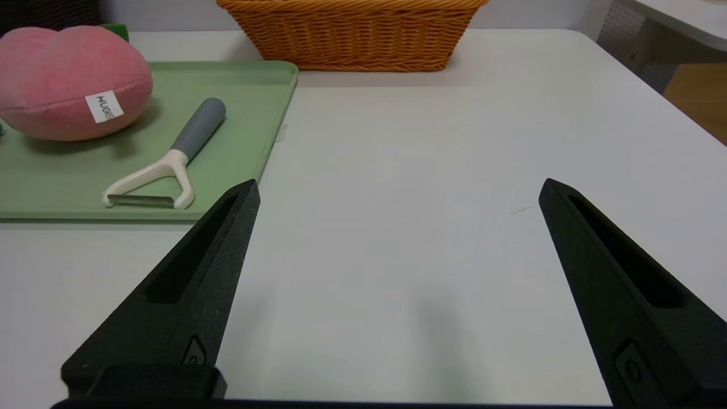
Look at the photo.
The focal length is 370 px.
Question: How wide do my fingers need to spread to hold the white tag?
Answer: 22 mm

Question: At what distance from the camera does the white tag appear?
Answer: 291 mm

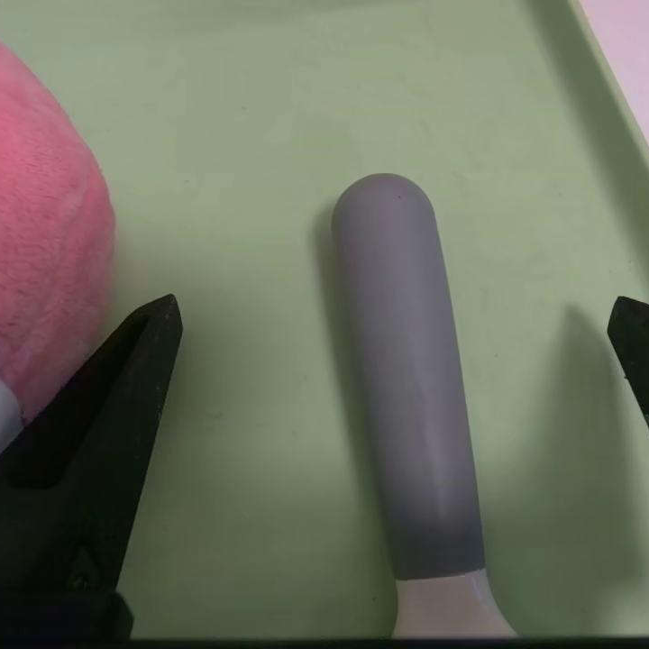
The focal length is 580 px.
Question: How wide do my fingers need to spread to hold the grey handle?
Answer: 22 mm

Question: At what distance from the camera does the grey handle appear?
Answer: 116 mm

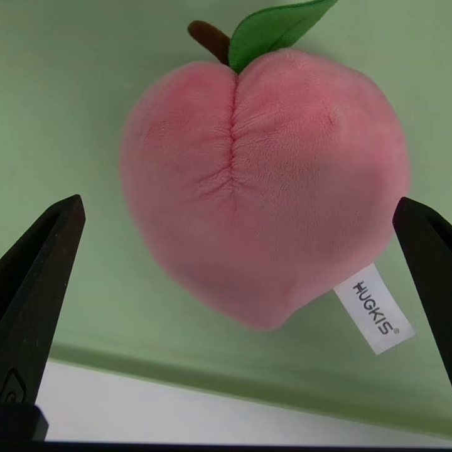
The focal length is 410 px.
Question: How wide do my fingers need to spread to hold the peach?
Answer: 112 mm

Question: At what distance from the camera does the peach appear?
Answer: 149 mm

